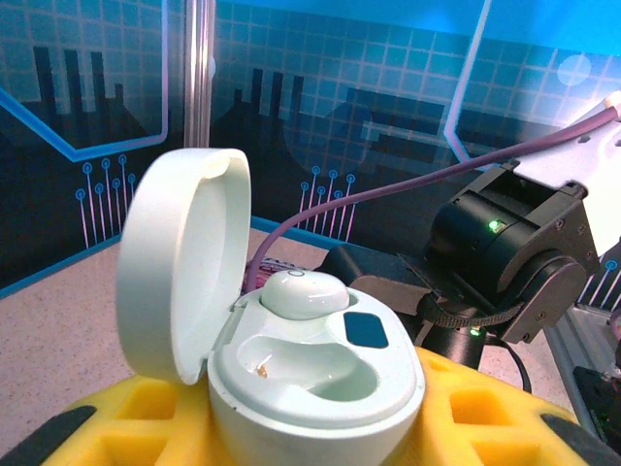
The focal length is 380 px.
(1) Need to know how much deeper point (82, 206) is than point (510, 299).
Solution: ~16.2 inches
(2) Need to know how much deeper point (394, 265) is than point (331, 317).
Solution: ~5.5 inches
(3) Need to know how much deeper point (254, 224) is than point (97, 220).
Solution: ~7.2 inches
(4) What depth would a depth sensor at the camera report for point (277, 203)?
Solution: ~32.5 inches
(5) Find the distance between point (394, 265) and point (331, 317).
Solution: ~5.8 inches
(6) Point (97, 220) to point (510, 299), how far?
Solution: ~25.6 inches
